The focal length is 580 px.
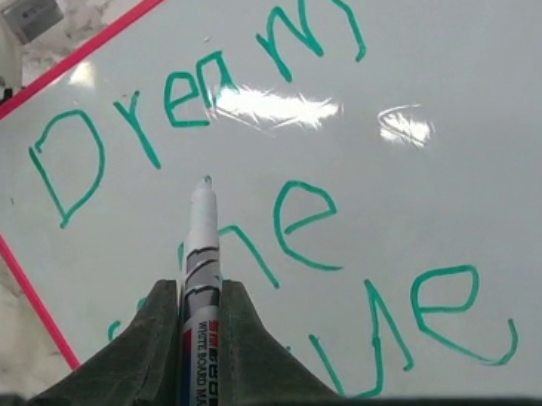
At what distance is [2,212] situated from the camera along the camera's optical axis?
31.4 cm

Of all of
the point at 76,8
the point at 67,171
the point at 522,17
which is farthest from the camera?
the point at 76,8

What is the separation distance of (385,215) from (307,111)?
0.063 meters

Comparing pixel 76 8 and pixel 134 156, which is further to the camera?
pixel 76 8

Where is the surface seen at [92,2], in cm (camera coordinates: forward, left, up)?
(57.7, 18.0, 20.2)

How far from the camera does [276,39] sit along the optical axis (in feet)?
0.933

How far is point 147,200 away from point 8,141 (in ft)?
0.285

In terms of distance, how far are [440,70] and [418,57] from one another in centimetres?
1.2

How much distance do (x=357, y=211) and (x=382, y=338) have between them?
6.5 cm

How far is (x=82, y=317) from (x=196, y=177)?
0.338ft

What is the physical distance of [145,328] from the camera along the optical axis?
112 mm

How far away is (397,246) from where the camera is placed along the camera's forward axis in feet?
0.944

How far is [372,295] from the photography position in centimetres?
29.0

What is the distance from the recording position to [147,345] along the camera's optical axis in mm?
102

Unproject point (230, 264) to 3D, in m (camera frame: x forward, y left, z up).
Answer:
(0.295, 0.021, -0.031)

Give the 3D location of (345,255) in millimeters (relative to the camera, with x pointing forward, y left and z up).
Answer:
(290, -36, -26)

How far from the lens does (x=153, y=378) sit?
0.088 meters

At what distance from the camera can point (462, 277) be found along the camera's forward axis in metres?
0.287

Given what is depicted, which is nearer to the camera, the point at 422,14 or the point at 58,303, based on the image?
the point at 422,14

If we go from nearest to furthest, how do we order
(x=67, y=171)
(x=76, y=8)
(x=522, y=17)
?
(x=522, y=17) → (x=67, y=171) → (x=76, y=8)

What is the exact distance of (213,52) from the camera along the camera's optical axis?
11.31 inches

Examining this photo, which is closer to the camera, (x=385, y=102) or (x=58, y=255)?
(x=385, y=102)

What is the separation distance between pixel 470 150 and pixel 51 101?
214 millimetres
